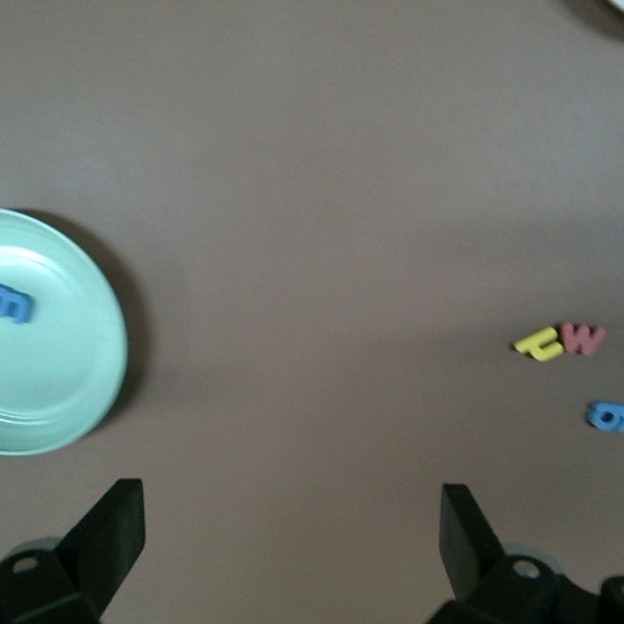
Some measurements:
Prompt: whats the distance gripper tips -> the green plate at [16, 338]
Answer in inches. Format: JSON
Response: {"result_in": 13.8}

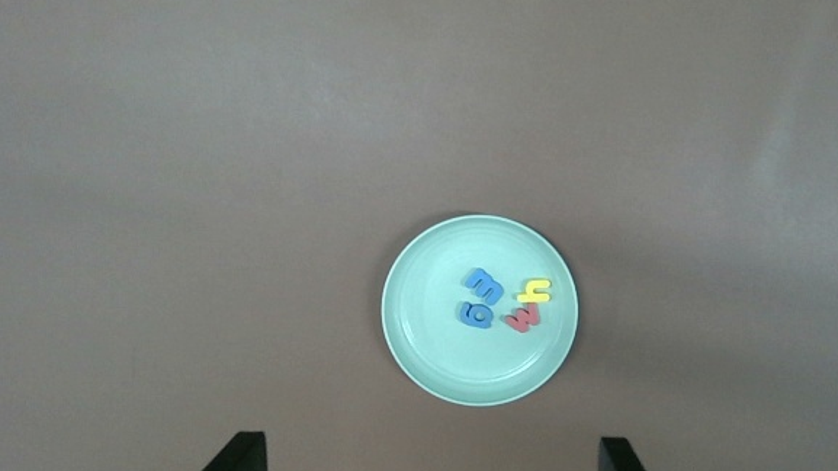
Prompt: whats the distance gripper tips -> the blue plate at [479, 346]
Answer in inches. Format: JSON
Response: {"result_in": 17.2}

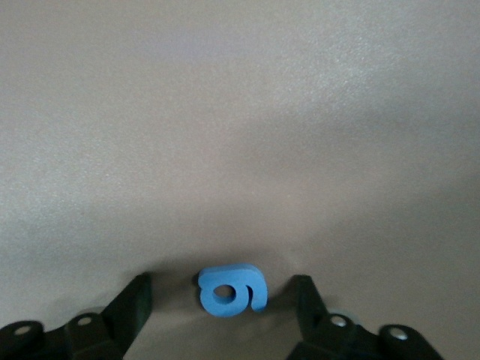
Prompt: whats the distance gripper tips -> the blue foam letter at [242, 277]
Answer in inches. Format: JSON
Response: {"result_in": 1.2}

